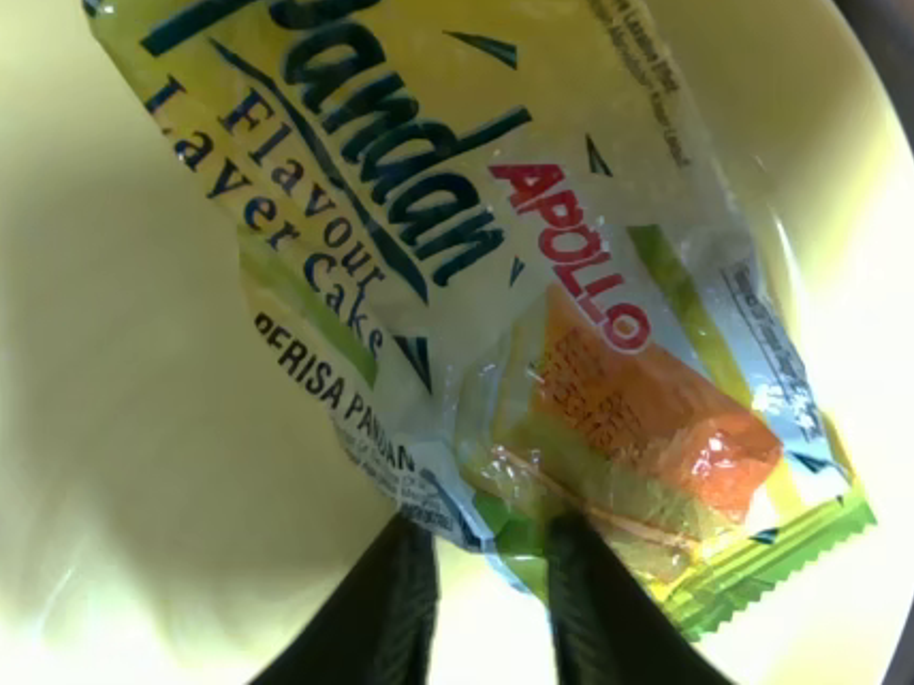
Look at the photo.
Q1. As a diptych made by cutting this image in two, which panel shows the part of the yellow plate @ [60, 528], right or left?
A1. left

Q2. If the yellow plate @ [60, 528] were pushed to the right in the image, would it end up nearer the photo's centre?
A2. yes

